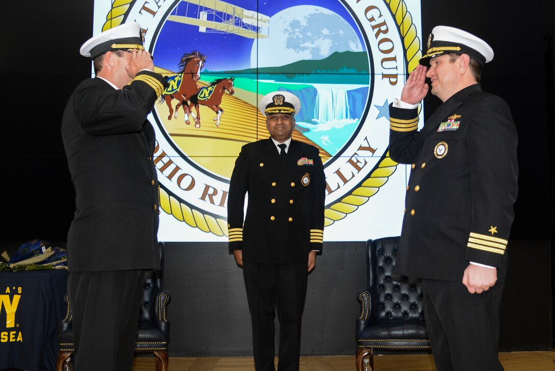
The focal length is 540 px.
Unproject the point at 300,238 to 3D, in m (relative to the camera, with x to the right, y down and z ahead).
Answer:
(0.13, 0.31, 3.15)

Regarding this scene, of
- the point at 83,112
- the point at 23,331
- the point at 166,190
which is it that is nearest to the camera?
the point at 83,112

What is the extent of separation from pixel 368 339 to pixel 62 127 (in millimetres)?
2127

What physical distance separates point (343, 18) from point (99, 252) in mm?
3052

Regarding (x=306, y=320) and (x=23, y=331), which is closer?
(x=23, y=331)

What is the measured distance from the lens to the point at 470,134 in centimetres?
173

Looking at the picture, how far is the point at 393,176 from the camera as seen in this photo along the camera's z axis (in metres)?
4.07

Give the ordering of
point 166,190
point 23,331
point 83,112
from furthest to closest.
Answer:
point 166,190
point 23,331
point 83,112

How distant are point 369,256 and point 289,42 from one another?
1.73m

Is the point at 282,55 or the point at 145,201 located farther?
the point at 282,55

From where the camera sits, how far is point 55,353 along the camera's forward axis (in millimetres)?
3283

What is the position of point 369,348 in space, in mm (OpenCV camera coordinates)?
(539, 957, 3178)

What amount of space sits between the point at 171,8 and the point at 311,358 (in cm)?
281

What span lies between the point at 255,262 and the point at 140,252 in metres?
1.38

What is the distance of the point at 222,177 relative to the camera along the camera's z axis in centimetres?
404

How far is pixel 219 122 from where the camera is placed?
4082 millimetres

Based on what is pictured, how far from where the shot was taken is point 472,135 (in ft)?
5.64

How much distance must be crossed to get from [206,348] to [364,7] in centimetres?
285

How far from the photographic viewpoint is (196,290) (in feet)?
13.2

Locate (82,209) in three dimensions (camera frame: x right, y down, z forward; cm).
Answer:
(-65, 8, 179)

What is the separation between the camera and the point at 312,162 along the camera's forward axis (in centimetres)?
333

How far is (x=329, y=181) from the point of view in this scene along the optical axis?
159 inches
